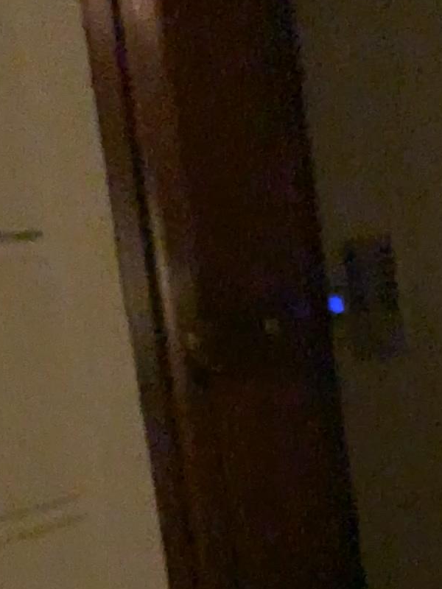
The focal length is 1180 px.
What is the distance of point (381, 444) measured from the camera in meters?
3.25

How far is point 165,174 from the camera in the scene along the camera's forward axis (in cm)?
292

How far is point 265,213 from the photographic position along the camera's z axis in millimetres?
3262

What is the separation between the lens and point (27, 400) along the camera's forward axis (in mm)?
1648

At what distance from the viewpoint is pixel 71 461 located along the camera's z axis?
173 cm

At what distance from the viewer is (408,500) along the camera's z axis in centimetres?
321

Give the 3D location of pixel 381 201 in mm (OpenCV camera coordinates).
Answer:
(429, -246, 3211)

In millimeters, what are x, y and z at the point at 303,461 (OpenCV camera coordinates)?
(230, 462, 3261)

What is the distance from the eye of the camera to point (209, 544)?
2887 mm

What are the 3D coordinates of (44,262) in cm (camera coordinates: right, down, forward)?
(-26, -5, 173)

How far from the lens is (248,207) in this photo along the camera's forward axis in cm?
321

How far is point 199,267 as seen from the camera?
3000mm
